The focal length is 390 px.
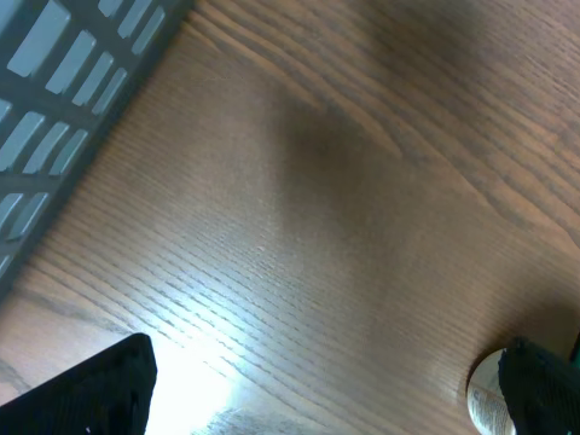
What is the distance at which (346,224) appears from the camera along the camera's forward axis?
0.842 ft

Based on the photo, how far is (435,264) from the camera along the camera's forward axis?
10.12 inches

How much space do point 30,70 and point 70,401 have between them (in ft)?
0.387

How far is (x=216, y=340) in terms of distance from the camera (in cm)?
25.6

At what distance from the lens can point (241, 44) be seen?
256 mm

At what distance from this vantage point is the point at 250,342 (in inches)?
10.10

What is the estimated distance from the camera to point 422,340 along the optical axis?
0.257 m

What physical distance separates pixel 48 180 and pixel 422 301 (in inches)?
8.91

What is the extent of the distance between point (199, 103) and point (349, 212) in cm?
11.9

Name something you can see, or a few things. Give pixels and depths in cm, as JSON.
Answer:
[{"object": "jar", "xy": [486, 393], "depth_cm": 23.9}]

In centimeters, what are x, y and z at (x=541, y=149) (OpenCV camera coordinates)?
(17.6, -4.8, 25.8)

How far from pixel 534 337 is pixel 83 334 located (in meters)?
0.299

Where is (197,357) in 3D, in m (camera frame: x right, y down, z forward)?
(-0.058, 0.089, 0.256)

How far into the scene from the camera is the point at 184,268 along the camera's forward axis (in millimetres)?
256

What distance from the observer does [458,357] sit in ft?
0.844
